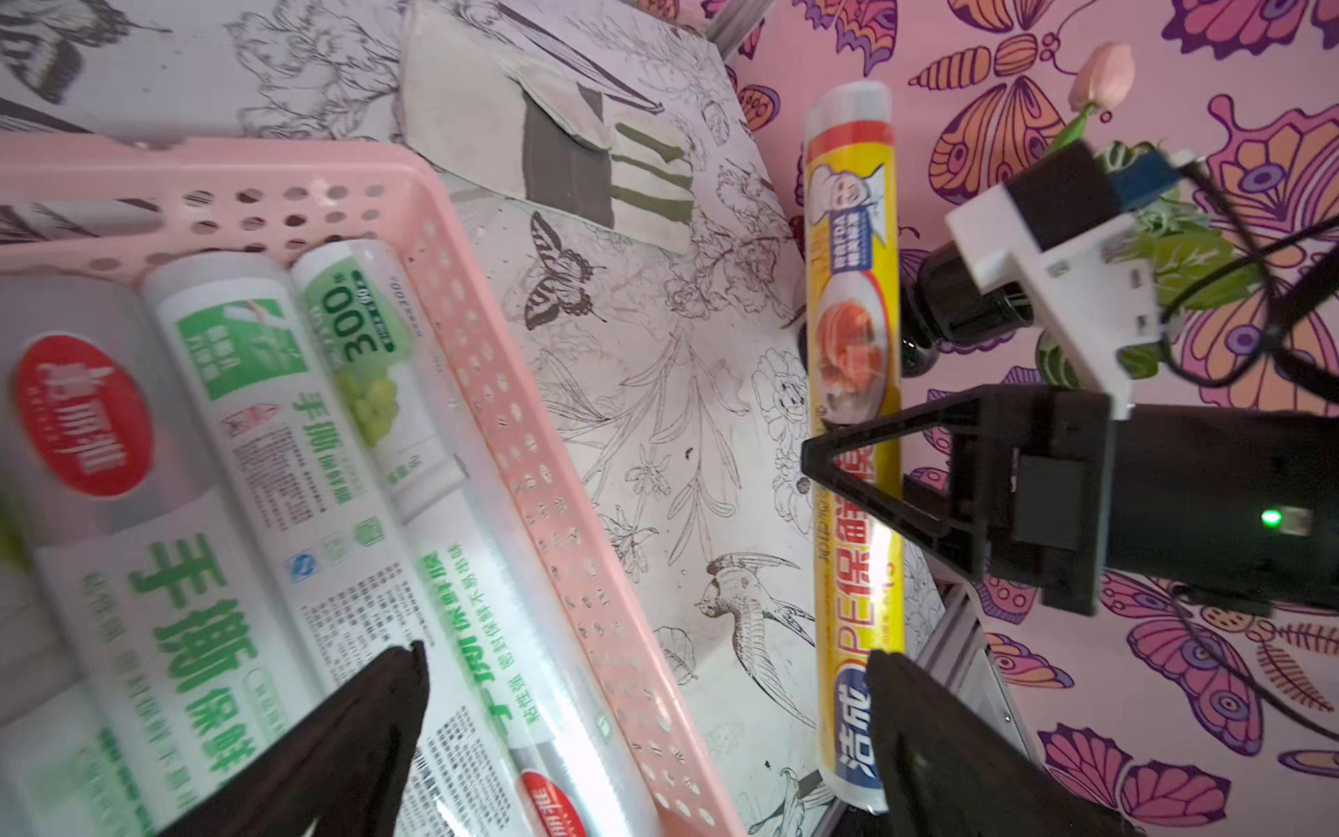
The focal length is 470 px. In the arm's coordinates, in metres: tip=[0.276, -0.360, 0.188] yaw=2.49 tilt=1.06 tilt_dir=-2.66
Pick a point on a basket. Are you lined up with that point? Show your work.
Basket: pixel (262, 196)
Going straight down, the gripper lands at: (454, 661)
Error right in the image ~ -0.105 m
Error up in the image ~ 0.150 m
Image right, in the arm's axes = (cos(yaw), sin(yaw)) = (cos(2.49), sin(2.49)) = (-0.795, 0.606)
Image up, in the arm's axes = (-sin(yaw), cos(yaw)) = (-0.606, -0.795)
Move = error right * image right + error up * image up = -0.105 * (-0.795, 0.606) + 0.150 * (-0.606, -0.795) = (-0.007, -0.183) m
New position = tip + move = (0.276, -0.360) + (-0.007, -0.183) = (0.269, -0.543) m
Length of the move = sqrt((-0.007)**2 + (-0.183)**2) = 0.183 m
Lined up (within 0.02 m)? 0.183 >= 0.02, so no
